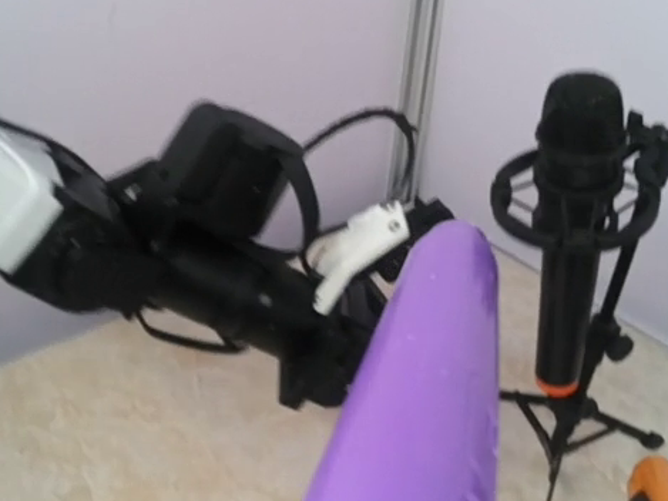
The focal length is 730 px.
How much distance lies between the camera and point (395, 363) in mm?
143

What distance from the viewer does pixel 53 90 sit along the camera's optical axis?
61.4 centimetres

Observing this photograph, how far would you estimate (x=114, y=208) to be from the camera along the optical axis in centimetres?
39.3

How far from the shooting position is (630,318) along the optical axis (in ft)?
2.621

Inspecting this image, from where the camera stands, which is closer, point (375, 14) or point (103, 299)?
point (103, 299)

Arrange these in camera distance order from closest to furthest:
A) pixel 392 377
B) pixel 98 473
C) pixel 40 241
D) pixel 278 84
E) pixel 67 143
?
pixel 392 377
pixel 40 241
pixel 98 473
pixel 67 143
pixel 278 84

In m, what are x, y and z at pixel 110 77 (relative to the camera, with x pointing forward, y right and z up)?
(0.648, -0.208, 0.161)

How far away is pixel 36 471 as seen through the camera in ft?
1.801

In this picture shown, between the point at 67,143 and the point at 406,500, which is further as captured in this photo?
the point at 67,143

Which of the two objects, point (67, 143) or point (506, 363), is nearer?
point (67, 143)

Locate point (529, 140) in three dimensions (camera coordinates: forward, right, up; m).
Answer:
(0.834, 0.229, 0.129)

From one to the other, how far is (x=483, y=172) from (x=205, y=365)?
1.433ft

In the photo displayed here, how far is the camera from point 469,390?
135 millimetres

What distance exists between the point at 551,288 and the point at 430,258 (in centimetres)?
26.4

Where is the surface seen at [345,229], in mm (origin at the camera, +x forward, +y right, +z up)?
(446, 7, 13)

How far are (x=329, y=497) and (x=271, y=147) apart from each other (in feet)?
0.990

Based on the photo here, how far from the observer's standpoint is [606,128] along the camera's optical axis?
0.359 metres

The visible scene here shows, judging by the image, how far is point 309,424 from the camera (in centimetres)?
62.2

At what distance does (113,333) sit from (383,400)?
2.034 ft

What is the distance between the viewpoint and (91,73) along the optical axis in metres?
0.632

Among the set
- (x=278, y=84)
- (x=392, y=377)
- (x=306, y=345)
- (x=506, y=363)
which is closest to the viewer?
(x=392, y=377)

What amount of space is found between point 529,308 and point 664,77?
28.5 centimetres

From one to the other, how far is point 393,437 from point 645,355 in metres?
0.701
